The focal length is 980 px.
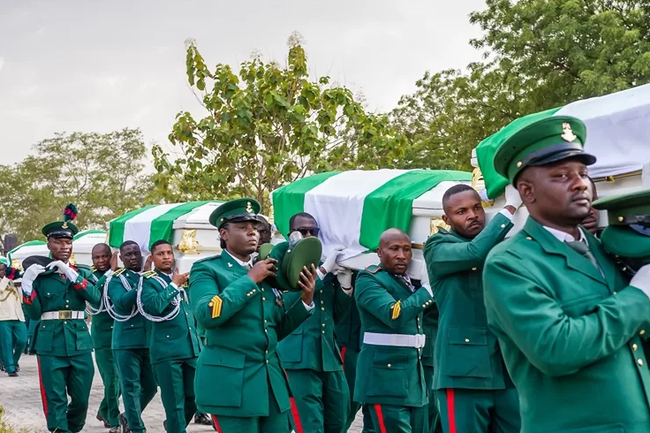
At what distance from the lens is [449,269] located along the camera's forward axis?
497 cm

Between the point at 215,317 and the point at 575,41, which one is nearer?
the point at 215,317

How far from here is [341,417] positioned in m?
6.71

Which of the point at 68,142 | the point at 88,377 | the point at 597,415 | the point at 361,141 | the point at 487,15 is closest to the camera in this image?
the point at 597,415

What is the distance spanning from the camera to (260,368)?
17.3 feet

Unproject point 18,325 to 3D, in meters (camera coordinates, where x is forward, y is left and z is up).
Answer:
(17.77, 5.40, -1.94)

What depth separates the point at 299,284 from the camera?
5.36m

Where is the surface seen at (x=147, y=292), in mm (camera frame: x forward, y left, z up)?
(8897, 1576, -678)

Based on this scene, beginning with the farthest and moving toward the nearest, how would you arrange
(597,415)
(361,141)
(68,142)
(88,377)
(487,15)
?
1. (68,142)
2. (487,15)
3. (361,141)
4. (88,377)
5. (597,415)

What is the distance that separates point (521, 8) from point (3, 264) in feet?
37.6

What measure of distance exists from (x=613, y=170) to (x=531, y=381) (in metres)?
2.12

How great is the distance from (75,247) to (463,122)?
11030 millimetres

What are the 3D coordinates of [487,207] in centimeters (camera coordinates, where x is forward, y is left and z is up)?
(559, -94, 5)

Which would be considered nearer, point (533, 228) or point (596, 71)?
point (533, 228)

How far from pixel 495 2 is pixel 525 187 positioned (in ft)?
64.0

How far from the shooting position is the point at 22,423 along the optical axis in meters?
10.8

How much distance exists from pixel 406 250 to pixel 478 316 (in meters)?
1.22

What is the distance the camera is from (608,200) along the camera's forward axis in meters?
2.77

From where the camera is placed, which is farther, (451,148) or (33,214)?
(33,214)

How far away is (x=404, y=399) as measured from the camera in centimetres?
588

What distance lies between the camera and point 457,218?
519cm

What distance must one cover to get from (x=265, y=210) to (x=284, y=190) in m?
6.52

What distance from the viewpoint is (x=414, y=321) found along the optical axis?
625 centimetres
